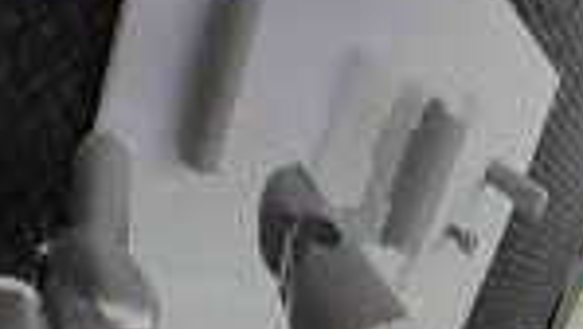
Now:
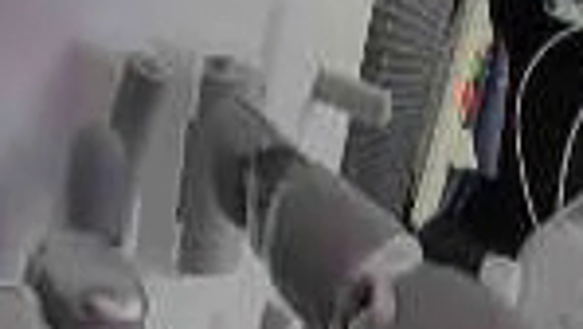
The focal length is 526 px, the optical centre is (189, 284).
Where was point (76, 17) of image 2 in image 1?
[356, 29]
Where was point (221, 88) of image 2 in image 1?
[434, 112]
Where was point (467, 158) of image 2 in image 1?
out of view
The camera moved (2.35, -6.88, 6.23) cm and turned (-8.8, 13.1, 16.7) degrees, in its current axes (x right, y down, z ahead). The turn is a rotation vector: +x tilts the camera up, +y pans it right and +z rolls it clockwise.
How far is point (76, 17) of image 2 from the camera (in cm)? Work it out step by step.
In image 1: (356, 29)
Lens distortion: too large to triangulate
Depth ~ 13.5 cm
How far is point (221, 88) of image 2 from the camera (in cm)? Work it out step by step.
In image 1: (434, 112)
Lens distortion: too large to triangulate
Depth ~ 15.8 cm
